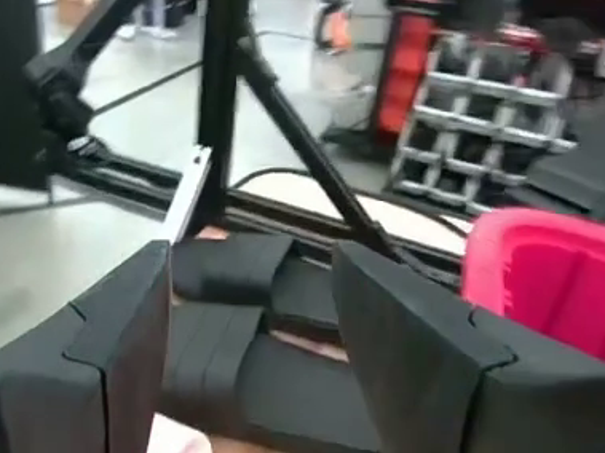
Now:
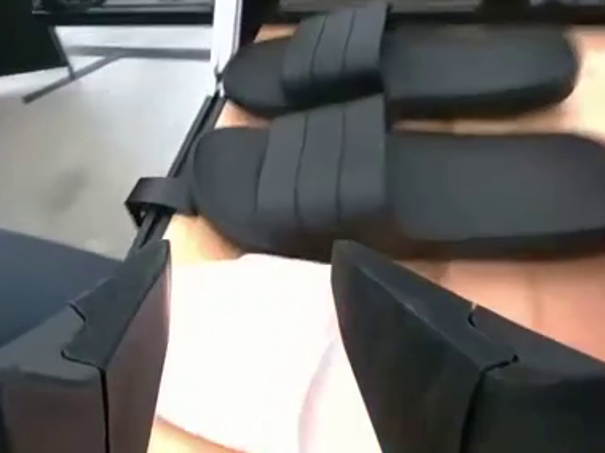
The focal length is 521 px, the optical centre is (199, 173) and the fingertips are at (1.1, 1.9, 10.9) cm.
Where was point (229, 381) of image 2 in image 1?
out of view
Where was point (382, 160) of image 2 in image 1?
[241, 356]
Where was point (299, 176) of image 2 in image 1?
[185, 351]
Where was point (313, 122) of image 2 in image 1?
[210, 313]
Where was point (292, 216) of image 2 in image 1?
[170, 380]
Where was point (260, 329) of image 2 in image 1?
out of view
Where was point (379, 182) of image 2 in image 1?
[234, 372]
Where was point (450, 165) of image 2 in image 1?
[297, 375]
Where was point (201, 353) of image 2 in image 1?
out of view
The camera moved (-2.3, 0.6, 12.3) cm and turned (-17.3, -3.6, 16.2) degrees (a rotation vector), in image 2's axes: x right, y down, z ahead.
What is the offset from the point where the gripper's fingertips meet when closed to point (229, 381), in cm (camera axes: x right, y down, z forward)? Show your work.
Same point in image 1: out of view, so can't triangulate
Depth: about 24.6 cm
Right of the camera = (x - centre x) * depth / focal length = (229 - 199) * 24.6 / 521 = 1.4 cm
Down from the camera = (y - centre y) * depth / focal length = (381 - 173) * 24.6 / 521 = 9.8 cm
From the fingertips = (right, down, depth) - fingertips = (1.4, 9.8, 24.6) - (1.1, 1.9, 10.9) = (0.3, 7.9, 13.7) cm
Between the fingers? no
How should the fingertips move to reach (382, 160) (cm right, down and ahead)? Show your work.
Same point in image 1: (241, 356)
Lens distortion: small
Corrected for the turn = (241, 356) rotated by (17.3, 3.6, -16.2) degrees = (297, 172)
Disparity in x = 297 - 382 = -85 px
Pixels from centre = 297 - 199 = 98 px
Depth = (focal length * move right - pixels from centre * move ahead) / disparity = (521 * (-2.3) - 98 * 12.3) / (-85) = (-1198.3 - 1205.4) / (-85) = -2403.7 / (-85) = 28.3 cm
Right of the camera = (x - centre x) * depth / focal length = (382 - 199) * 28.3 / 521 = 9.9 cm
Down from the camera = (y - centre y) * depth / focal length = (160 - 173) * 28.3 / 521 = -0.7 cm
From the fingertips = (right, down, depth) - fingertips = (9.9, -0.7, 28.3) - (1.1, 1.9, 10.9) = (8.8, -2.6, 17.4) cm
Between the fingers? no
